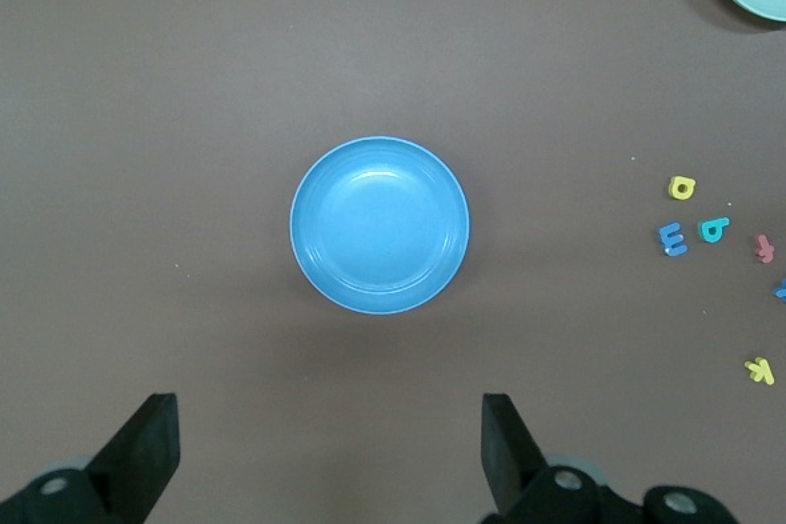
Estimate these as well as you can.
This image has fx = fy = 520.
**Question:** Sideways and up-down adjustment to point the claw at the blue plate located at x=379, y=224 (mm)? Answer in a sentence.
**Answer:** Jog 27mm to the right and 9mm up.

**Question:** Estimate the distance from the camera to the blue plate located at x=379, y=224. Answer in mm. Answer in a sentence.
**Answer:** The camera is 582mm from the blue plate located at x=379, y=224.

